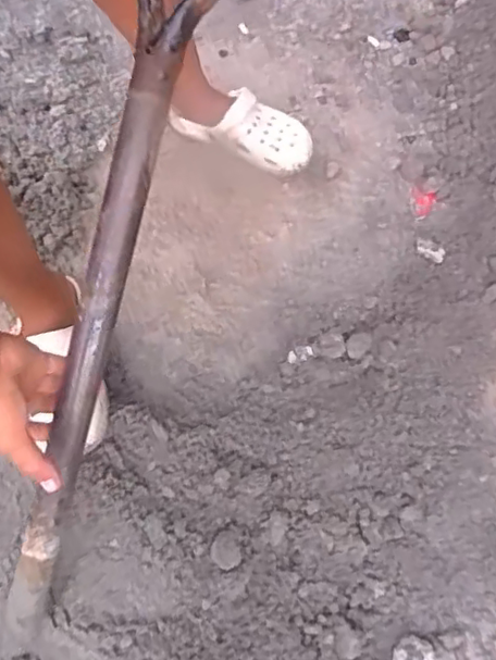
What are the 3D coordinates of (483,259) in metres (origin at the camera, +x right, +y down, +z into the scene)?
(0.354, -0.107, 0.943)

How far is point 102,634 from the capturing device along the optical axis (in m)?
0.691

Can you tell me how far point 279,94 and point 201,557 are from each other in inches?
30.26

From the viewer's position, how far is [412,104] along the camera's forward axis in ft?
3.504

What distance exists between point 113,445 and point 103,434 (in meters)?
0.017

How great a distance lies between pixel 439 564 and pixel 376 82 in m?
0.769

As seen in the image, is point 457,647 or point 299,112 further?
point 299,112

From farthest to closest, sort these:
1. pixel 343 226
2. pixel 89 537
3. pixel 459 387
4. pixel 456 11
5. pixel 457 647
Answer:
pixel 456 11, pixel 343 226, pixel 459 387, pixel 457 647, pixel 89 537

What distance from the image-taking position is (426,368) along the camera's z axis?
35.13 inches

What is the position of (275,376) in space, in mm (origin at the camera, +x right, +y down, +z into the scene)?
(37, 58, 862)

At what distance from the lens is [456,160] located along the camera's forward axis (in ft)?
3.335

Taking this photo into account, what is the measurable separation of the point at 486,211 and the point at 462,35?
35.7 centimetres

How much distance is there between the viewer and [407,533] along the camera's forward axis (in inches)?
32.87

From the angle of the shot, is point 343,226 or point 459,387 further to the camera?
point 343,226

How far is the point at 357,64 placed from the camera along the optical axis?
3.601 feet

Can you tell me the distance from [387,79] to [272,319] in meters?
0.508

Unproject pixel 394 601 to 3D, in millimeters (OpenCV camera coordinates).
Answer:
(178, 322, 819)

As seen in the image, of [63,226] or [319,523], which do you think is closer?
[319,523]

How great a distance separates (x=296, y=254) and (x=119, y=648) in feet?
1.807

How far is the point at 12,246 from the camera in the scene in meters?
0.620

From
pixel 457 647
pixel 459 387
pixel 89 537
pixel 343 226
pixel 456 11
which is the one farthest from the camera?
pixel 456 11

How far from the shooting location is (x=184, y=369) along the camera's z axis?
0.851 meters

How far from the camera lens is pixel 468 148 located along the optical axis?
101.4 cm
